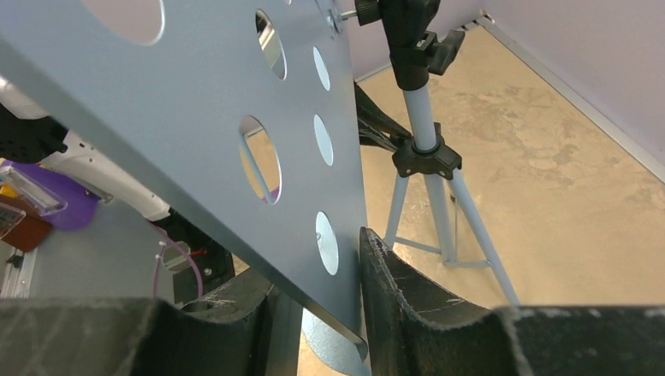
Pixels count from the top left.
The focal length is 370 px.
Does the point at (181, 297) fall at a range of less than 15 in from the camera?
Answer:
no
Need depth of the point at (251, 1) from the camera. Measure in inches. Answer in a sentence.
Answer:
In camera coordinates, the point at (251, 1) has a depth of 4.4 in.
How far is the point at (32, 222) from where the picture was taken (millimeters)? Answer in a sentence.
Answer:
The point at (32, 222) has a depth from the camera of 906 mm.
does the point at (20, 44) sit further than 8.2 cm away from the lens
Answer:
no
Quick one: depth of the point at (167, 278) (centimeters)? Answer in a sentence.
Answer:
The distance between the lens and the point at (167, 278) is 74.8 cm.
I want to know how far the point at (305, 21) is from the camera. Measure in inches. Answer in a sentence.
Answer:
From where the picture was taken, the point at (305, 21) is about 6.9 in away.
